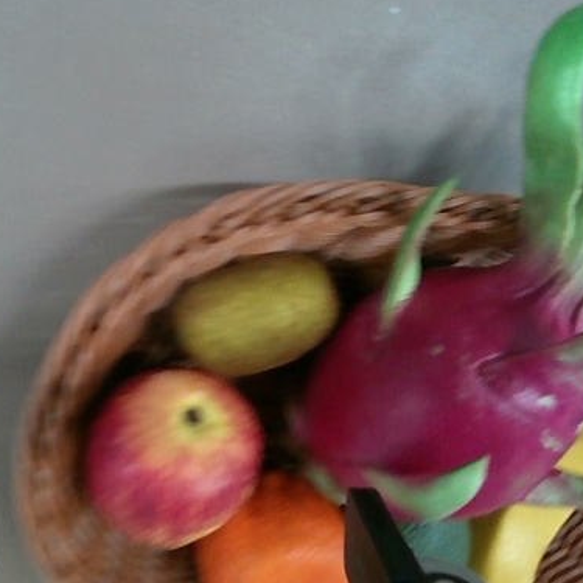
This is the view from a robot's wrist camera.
Input: Starting at the dragon fruit at column 462, row 377 in the picture, which horizontal direction leads toward the apple at column 176, row 439, right or left?
A. right
B. left
Output: B
Input: Sliding the dragon fruit at column 462, row 377 toward the yellow fruit at column 258, row 311? Push it left or right, as the camera sees it?
A. left
B. right
Output: A
Input: Would the apple at column 176, row 439 have to move leftward in the picture to reach its centre?
A. no
B. yes
Output: A
